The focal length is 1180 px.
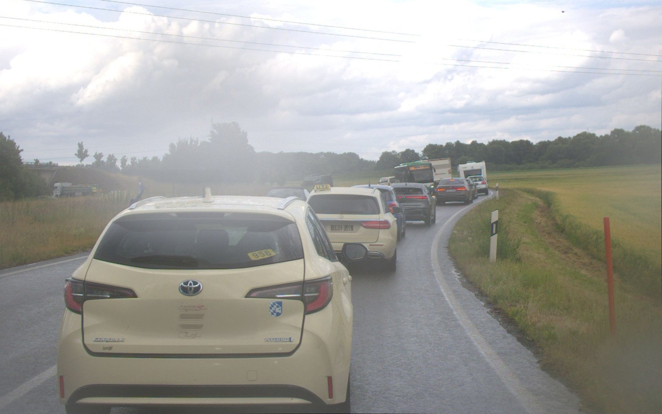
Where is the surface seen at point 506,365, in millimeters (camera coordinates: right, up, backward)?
(1529, -1385, -10160)

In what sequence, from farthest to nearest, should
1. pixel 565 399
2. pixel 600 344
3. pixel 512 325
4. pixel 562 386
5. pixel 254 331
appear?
1. pixel 512 325
2. pixel 600 344
3. pixel 562 386
4. pixel 565 399
5. pixel 254 331

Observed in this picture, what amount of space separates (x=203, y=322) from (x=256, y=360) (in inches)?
13.6

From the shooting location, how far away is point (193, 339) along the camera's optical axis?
6.36 m

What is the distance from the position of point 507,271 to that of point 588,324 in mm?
5978

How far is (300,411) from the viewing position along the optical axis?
6.31 meters

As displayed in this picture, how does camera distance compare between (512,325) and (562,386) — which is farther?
(512,325)

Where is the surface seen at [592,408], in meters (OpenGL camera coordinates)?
(1.79, -1.39, -8.01)

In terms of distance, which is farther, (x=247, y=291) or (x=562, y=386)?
(x=562, y=386)

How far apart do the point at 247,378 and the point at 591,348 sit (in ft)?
16.6

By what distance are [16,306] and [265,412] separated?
370 inches

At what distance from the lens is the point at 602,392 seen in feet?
27.7

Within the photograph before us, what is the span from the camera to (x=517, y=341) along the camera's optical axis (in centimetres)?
1193

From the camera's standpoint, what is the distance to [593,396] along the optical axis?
8.29 m

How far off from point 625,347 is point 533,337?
1.79m

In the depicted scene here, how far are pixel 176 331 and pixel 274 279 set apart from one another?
1.95 ft

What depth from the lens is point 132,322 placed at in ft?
20.7

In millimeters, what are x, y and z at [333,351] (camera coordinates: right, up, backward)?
(26, -798, -6402)

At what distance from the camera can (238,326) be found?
6.31 meters

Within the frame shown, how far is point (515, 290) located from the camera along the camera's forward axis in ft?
50.3

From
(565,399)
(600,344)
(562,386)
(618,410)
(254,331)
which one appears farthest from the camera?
(600,344)

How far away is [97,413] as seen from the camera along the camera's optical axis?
6.34 metres

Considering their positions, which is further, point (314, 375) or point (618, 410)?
point (618, 410)
